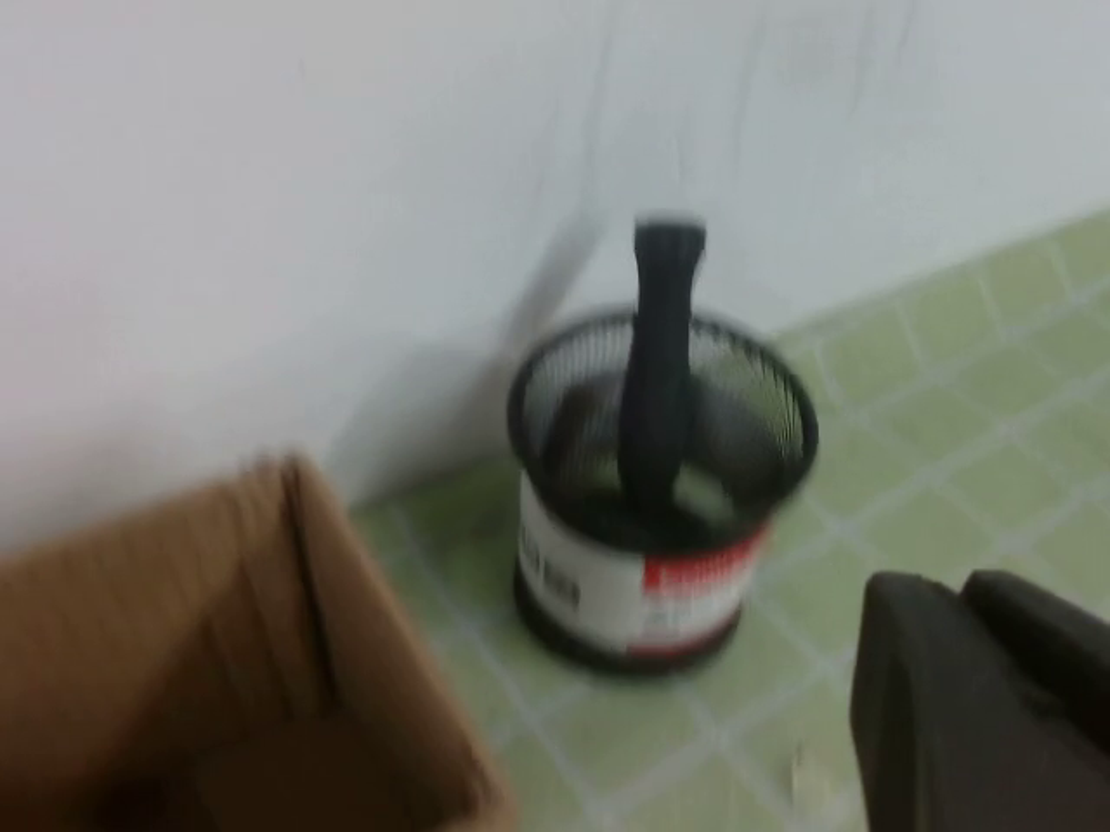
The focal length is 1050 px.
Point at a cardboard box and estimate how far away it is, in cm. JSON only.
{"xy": [210, 659], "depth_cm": 29.4}
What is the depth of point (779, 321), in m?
0.44
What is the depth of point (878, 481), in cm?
40.6
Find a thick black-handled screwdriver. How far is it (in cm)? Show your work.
Location: (659, 347)
Edge pixels: (647, 507), (673, 221)
Size in the image = √((673 - 647)² + (507 - 221)²) = 287 px
Real size ≈ 8.8 cm
Distance = focal length · real size / size in the image = 1050 · 8.8 / 287 = 32.2 cm
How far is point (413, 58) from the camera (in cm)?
27.3
